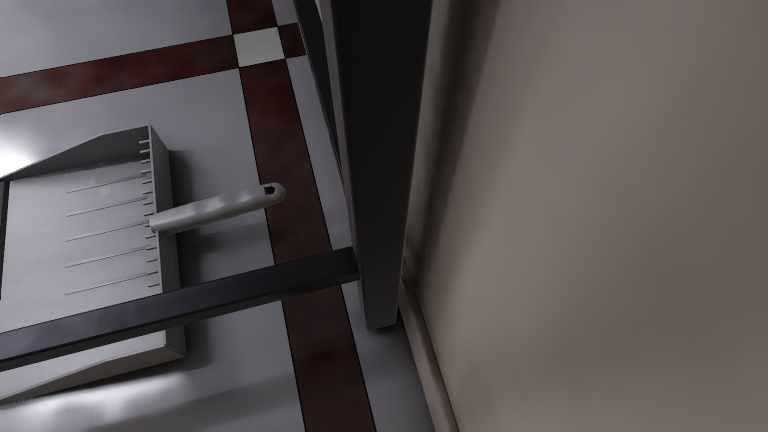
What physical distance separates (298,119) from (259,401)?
31.9cm

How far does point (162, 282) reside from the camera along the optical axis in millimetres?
440

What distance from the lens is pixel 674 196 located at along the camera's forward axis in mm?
85

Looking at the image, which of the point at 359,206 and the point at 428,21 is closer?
the point at 428,21

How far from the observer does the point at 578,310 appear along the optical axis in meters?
0.130

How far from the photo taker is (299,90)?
0.602 meters

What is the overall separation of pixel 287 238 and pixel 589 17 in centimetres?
44.5

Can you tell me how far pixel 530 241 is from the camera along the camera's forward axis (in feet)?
0.492

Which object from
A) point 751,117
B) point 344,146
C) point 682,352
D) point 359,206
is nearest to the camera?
point 751,117

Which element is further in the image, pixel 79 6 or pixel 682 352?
pixel 79 6

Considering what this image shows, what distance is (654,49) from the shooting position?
0.267ft

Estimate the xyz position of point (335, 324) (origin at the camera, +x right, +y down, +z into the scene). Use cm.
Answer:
(-4.7, 10.6, 47.2)

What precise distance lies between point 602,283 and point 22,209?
600 mm

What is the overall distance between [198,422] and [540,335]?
377mm

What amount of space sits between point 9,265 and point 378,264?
0.419 m

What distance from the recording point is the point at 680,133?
0.080 m

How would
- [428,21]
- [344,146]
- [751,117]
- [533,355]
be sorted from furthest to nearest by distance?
[344,146] > [533,355] > [428,21] > [751,117]

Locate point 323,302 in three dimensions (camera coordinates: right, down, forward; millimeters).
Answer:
(-60, 86, 482)

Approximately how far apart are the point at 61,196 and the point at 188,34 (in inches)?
10.44

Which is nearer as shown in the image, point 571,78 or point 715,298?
point 715,298

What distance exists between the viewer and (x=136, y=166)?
547 millimetres

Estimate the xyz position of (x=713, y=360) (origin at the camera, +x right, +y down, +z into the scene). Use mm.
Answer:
(58, 25, 85)

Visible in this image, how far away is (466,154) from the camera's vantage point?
190 millimetres
